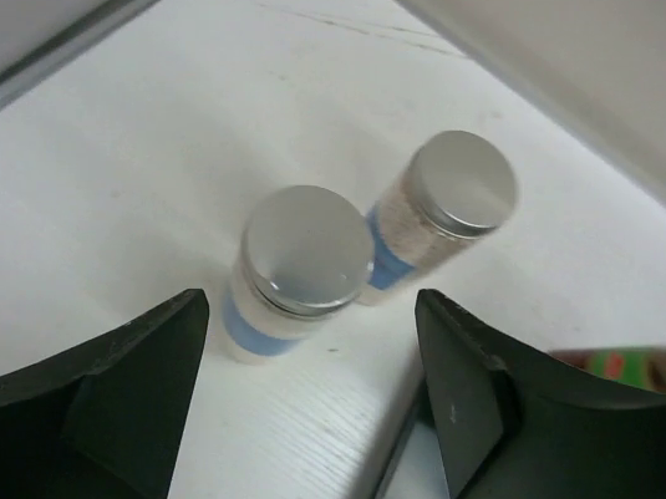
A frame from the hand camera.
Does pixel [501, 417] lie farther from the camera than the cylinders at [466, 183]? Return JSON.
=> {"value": false}
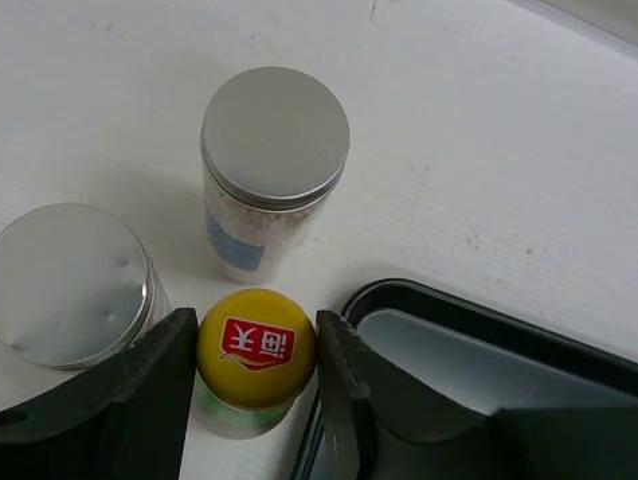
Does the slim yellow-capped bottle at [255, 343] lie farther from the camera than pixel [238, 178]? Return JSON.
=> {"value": false}
